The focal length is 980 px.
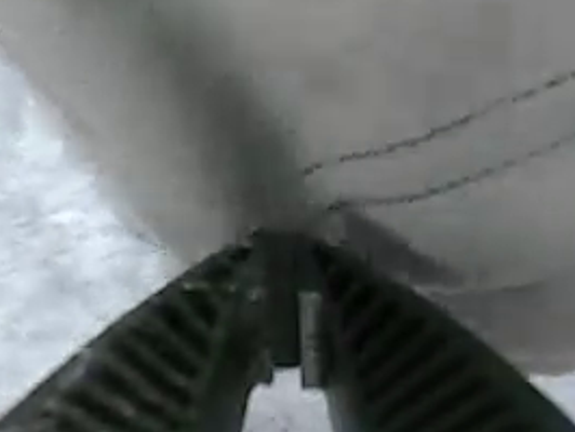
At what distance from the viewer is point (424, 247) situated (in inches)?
5.95

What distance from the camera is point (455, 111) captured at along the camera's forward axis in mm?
135

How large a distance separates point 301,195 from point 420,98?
1.02 inches

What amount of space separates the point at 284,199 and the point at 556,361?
0.169 feet

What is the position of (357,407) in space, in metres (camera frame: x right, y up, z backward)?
(0.007, -0.020, -0.104)

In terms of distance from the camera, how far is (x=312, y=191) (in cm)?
15.0

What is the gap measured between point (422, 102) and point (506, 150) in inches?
0.55

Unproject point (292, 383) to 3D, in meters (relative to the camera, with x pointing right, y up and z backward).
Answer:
(0.001, -0.031, -0.186)

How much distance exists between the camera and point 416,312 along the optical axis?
11.7 centimetres

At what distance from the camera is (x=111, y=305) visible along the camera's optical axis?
0.601 ft

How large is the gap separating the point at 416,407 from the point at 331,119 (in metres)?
0.05

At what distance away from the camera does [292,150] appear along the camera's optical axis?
14.6 centimetres

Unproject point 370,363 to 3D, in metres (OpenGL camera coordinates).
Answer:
(0.009, -0.016, -0.109)

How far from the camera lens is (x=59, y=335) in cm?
19.1

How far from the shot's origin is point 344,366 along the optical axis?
4.36 inches

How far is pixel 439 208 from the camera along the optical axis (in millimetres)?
146

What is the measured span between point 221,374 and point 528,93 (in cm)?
5.7
